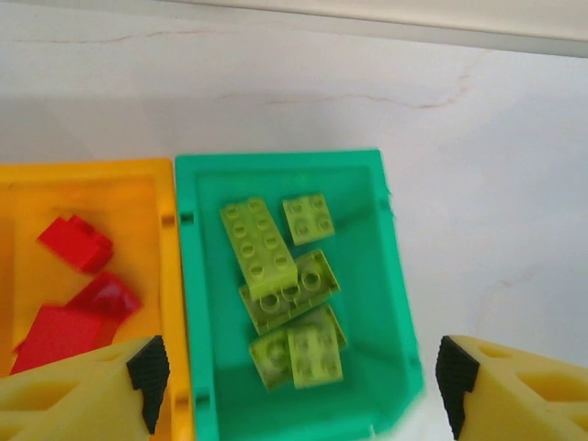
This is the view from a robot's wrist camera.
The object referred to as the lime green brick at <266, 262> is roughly 0.062 meters long.
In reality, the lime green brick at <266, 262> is 0.032 meters wide.
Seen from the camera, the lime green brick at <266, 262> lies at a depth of 0.228 meters.
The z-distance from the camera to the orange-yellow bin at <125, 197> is 0.210 meters.
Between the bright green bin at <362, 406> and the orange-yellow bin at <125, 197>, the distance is 0.194 meters.
